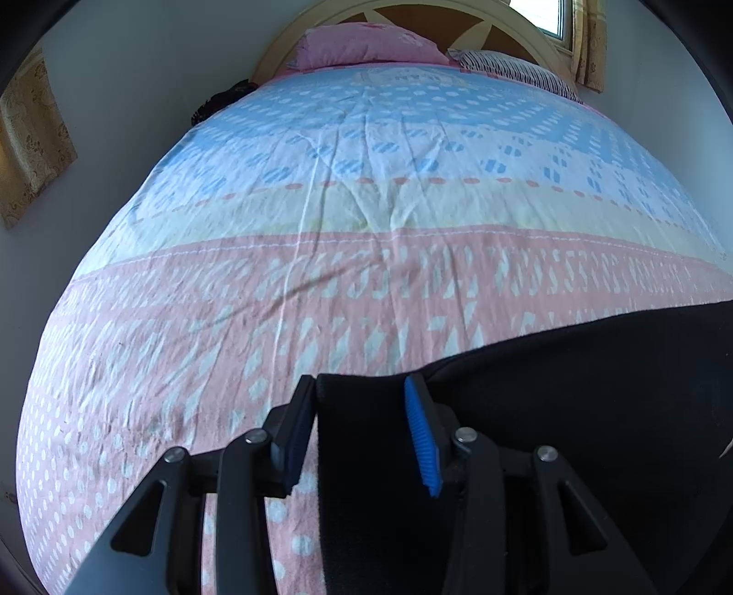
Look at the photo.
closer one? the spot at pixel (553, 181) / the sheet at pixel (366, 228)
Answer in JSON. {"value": "sheet at pixel (366, 228)"}
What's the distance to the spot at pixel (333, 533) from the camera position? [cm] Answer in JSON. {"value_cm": 7.8}
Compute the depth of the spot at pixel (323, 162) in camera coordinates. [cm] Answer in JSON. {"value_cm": 24.4}
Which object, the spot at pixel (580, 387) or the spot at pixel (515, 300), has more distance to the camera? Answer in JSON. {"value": "spot at pixel (515, 300)"}
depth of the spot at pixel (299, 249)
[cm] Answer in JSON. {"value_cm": 17.4}
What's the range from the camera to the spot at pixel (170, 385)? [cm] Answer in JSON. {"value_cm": 12.5}
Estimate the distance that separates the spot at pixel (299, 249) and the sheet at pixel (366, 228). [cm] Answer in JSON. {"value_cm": 4.7}
